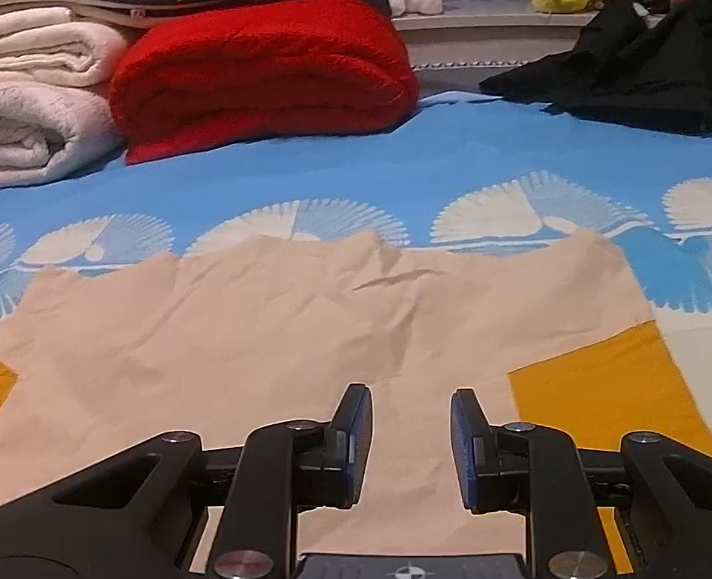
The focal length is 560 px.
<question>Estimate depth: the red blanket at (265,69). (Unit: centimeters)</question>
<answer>Around 93.4 cm.</answer>
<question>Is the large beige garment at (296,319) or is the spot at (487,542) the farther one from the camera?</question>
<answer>The large beige garment at (296,319).</answer>
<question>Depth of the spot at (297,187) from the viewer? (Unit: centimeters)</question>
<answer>Around 82.3 cm.</answer>
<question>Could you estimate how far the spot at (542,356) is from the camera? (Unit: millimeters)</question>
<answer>Around 382 mm.</answer>
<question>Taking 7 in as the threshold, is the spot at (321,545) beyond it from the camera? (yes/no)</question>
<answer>Yes.</answer>
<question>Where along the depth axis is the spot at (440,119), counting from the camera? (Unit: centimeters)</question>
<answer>Around 99.0 cm.</answer>
